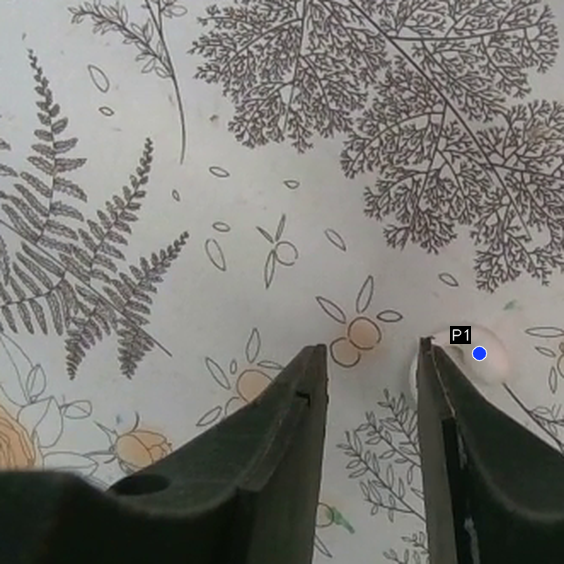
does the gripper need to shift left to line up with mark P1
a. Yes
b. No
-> b.
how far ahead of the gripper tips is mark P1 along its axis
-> 0.9 inches.
